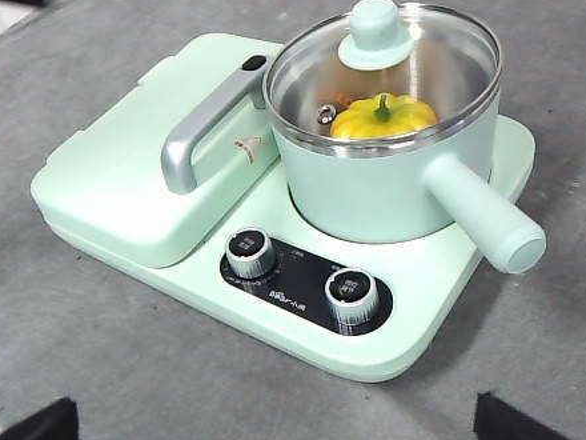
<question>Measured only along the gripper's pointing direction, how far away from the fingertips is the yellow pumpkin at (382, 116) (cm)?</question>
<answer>33.0 cm</answer>
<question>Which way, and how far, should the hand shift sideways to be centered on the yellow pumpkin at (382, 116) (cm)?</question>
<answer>7.5 cm right</answer>
